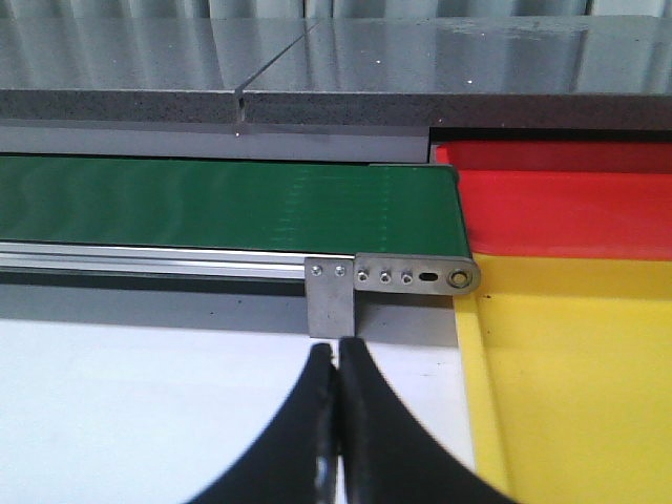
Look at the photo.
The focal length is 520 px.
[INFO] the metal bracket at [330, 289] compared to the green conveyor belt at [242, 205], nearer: metal bracket
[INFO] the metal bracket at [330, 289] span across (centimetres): 3.2
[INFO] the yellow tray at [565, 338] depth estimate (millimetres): 361
